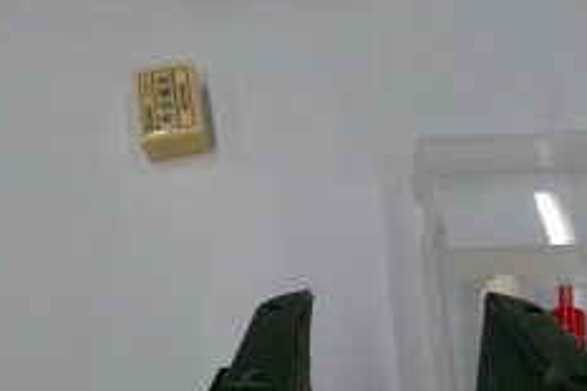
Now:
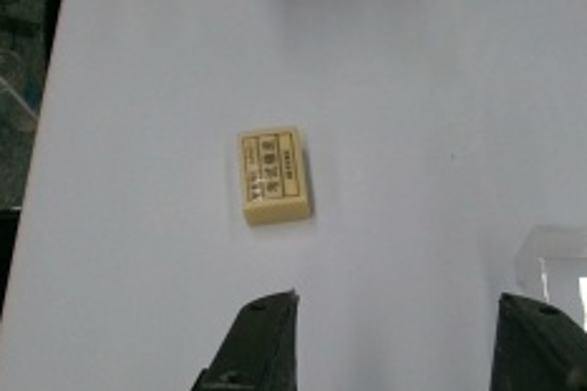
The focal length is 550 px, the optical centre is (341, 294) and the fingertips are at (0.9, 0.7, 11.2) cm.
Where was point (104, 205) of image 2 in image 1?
[3, 152]
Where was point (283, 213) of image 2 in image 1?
[183, 146]
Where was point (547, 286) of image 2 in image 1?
[440, 199]
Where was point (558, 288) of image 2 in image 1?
[451, 202]
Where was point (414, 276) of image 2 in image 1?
[314, 199]
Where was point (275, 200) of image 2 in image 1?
[172, 131]
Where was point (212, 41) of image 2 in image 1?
out of view
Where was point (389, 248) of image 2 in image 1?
[289, 174]
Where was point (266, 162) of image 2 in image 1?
[162, 96]
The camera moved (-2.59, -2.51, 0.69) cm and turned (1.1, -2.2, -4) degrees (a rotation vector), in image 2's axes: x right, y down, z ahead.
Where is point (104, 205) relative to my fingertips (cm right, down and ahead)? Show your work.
Match in image 1: (3, 152)
Lens distortion: small
Without the rotation = (3, 152) rotated by (-1.1, 2.2, 4) degrees = (43, 144)
Shift in x = 43 − 104 = -61 px
Pixels from centre = 43 − 341 = -298 px
Depth = (focal length × move right − pixels from centre × move ahead) / shift = (550 × (-2.59) − (-298) × 0.69) / (-61) = (-1424.5 − (-205.62)) / (-61) = -1218.88 / (-61) = 20.0 cm
Right of the camera = (x − centre x) × depth / focal length = (104 − 341) × 20.0 / 550 = -8.6 cm
Down from the camera = (y − centre y) × depth / focal length = (205 − 294) × 20.0 / 550 = -3.2 cm
From the fingertips = (right, down, depth) − fingertips = (-8.6, -3.2, 20.0) − (0.9, 0.7, 11.2) = (-9.5, -3.9, 8.8) cm
Would closing now pinch that exact spot? no
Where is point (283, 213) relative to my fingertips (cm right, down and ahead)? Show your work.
Match in image 1: (183, 146)
Lens distortion: small
Without the rotation = (183, 146) rotated by (-1.1, 2.2, 4) degrees = (216, 149)
Shift in x = 216 − 283 = -67 px
Pixels from centre = 216 − 341 = -125 px
Depth = (focal length × move right − pixels from centre × move ahead) / shift = (550 × (-2.59) − (-125) × 0.69) / (-67) = (-1424.5 − (-86.25)) / (-67) = -1338.25 / (-67) = 20.0 cm
Right of the camera = (x − centre x) × depth / focal length = (283 − 341) × 20.0 / 550 = -2.1 cm
Down from the camera = (y − centre y) × depth / focal length = (213 − 294) × 20.0 / 550 = -2.9 cm
From the fingertips = (right, down, depth) − fingertips = (-2.1, -2.9, 20.0) − (0.9, 0.7, 11.2) = (-3.0, -3.6, 8.8) cm
Would closing now pinch that exact spot? no
